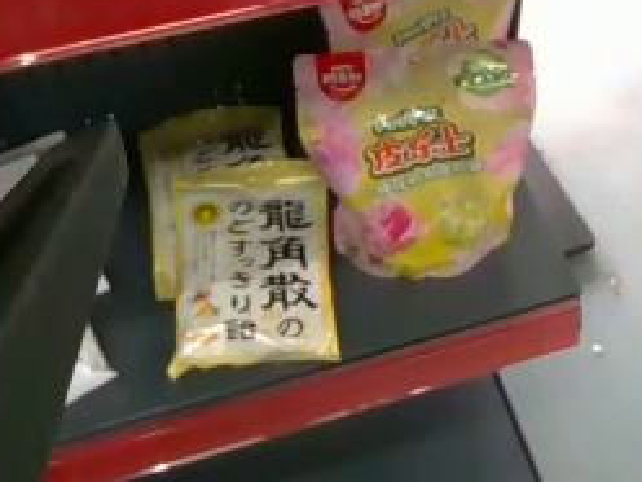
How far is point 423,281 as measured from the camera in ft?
2.373

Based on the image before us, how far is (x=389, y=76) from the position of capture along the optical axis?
606mm

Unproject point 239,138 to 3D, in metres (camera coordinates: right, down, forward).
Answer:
(-0.072, -0.094, 0.789)

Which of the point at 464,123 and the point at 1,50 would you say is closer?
the point at 1,50

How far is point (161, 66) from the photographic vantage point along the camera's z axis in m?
0.788

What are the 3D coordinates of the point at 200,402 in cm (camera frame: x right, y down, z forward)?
(-9.0, 12.4, 67.7)

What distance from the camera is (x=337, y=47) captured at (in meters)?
0.621

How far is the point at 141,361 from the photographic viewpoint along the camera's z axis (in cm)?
69.6

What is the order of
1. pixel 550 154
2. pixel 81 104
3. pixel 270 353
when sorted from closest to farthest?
pixel 270 353 → pixel 81 104 → pixel 550 154

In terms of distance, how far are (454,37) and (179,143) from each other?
29.7cm

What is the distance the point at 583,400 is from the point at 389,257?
0.647 metres

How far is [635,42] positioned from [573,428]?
796 millimetres

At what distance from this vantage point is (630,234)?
136.9 cm

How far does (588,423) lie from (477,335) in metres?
0.588

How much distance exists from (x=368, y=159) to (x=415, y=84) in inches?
2.62

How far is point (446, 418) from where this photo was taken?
3.519 feet

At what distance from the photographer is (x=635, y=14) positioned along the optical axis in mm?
1629

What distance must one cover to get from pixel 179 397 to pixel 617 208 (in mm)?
955

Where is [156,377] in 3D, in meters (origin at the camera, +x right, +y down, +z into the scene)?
(-0.126, 0.106, 0.689)

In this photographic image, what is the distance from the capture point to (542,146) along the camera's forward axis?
1.465 m

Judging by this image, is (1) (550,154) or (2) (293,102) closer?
(2) (293,102)

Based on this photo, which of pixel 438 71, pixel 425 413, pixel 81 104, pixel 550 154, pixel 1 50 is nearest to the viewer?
pixel 1 50

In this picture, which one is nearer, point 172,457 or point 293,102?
point 172,457
